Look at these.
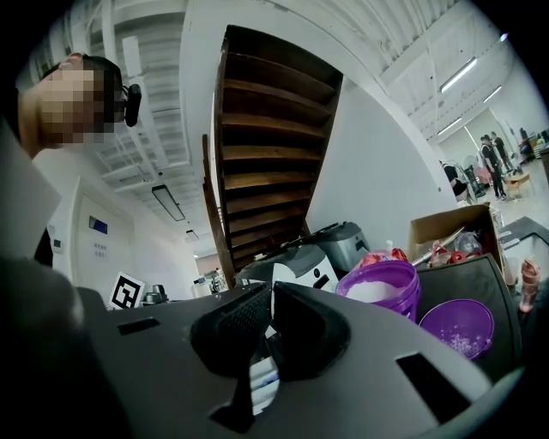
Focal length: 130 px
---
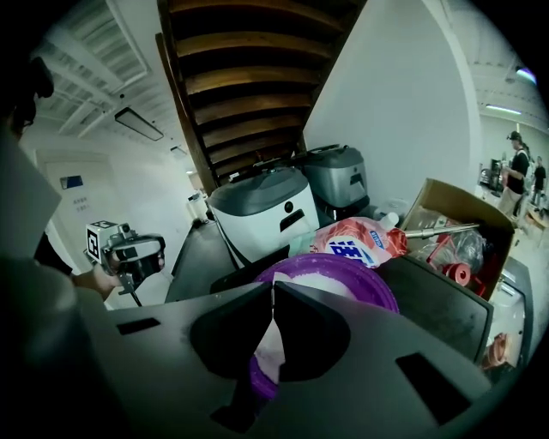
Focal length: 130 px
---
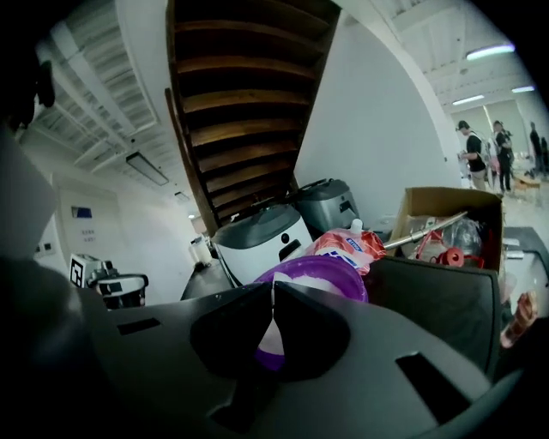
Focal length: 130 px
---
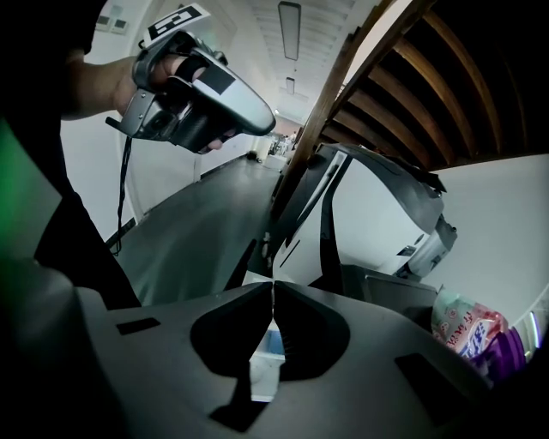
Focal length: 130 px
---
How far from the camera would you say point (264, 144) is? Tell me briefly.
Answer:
It's about 3.54 meters away.
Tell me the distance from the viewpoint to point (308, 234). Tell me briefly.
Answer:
It's about 0.57 meters away.
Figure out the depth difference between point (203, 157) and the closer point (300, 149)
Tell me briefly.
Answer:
Roughly 0.34 meters farther from the camera.
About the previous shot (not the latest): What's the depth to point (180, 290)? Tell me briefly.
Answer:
It's 2.10 meters away.
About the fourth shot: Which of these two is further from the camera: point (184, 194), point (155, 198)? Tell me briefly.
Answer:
Point (184, 194) is the more distant one.
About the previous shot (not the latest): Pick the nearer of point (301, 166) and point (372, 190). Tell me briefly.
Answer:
Closer: point (372, 190)
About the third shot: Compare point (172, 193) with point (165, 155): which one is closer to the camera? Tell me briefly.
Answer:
Point (165, 155) is closer.
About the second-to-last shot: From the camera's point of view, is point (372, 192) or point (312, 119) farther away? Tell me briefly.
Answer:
Point (312, 119) is the farther one.
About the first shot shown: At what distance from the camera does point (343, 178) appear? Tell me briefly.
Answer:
I'd estimate 1.34 meters.
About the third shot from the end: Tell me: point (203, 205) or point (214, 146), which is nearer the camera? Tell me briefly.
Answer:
Pretty sure it's point (214, 146).
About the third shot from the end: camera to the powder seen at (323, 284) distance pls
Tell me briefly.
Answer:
About 0.18 meters from the camera.
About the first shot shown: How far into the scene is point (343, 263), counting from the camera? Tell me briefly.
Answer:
1.02 meters or so.
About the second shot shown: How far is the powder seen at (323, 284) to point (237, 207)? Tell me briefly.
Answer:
About 0.43 meters, straight-line.
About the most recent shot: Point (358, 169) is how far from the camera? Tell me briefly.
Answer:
0.38 meters or so.
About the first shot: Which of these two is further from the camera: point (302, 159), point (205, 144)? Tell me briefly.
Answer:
point (302, 159)
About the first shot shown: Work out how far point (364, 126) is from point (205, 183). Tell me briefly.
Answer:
Approximately 2.15 meters.
